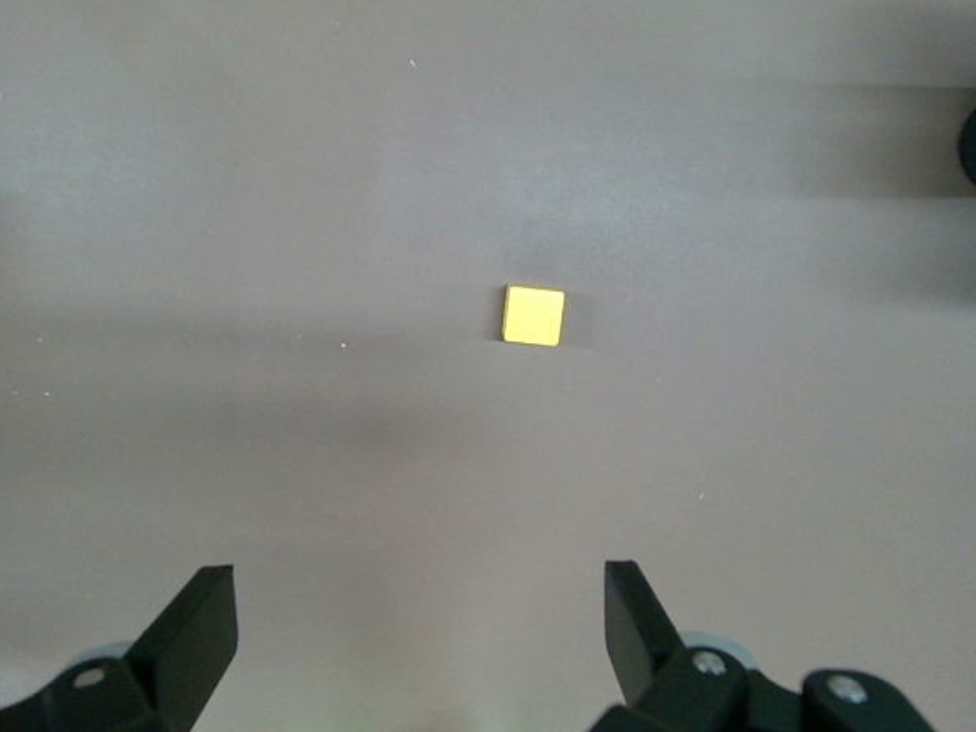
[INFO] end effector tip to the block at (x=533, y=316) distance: 17 inches
